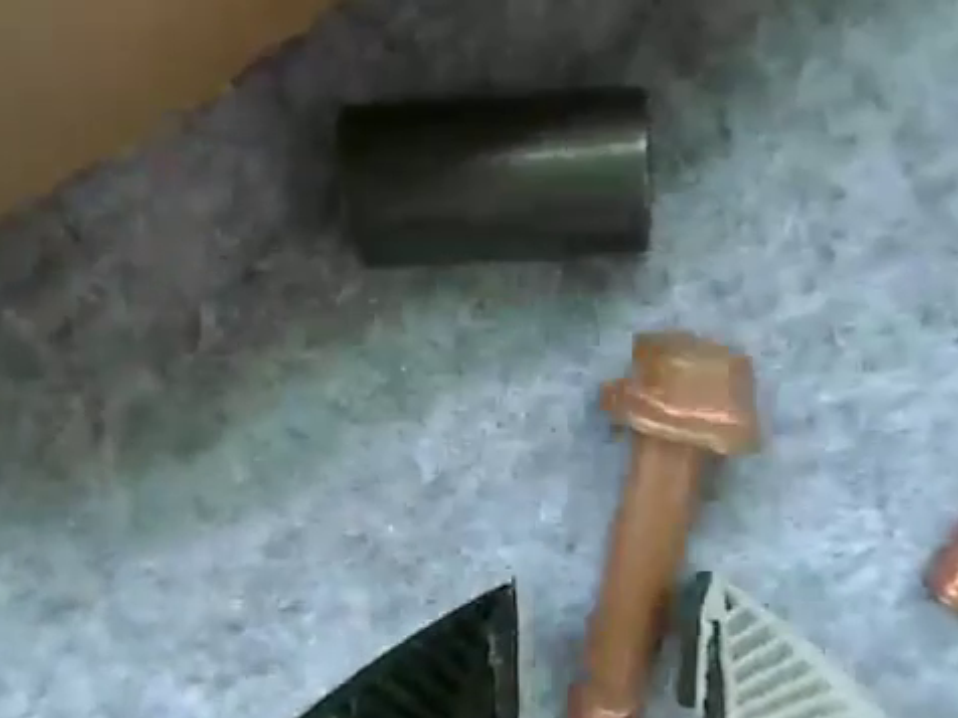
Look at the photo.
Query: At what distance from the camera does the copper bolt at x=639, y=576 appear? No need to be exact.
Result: About 11 centimetres
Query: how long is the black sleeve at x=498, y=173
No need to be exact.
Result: About 3 centimetres
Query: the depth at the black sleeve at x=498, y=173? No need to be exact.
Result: About 9 centimetres
